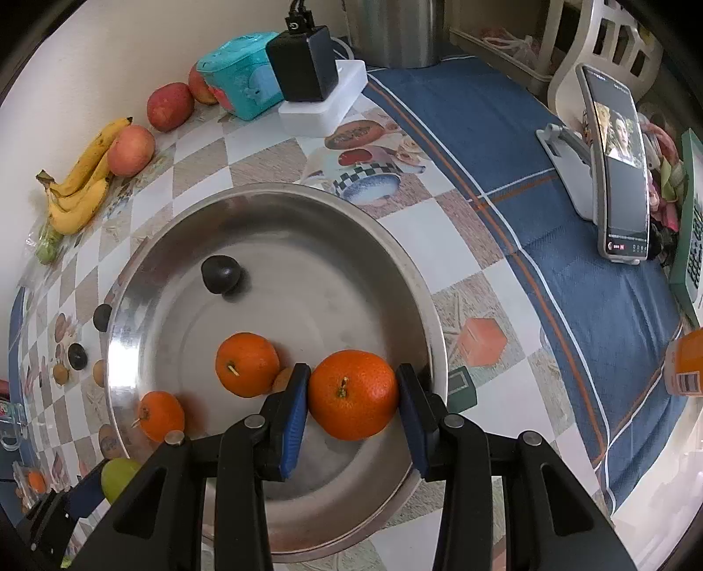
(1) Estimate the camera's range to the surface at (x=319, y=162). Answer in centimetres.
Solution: About 19.6cm from the camera.
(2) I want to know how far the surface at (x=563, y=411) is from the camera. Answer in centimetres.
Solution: The depth is 12.4cm.
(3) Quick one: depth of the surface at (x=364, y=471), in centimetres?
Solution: That's 12.9cm.
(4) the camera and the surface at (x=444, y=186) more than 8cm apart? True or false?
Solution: true
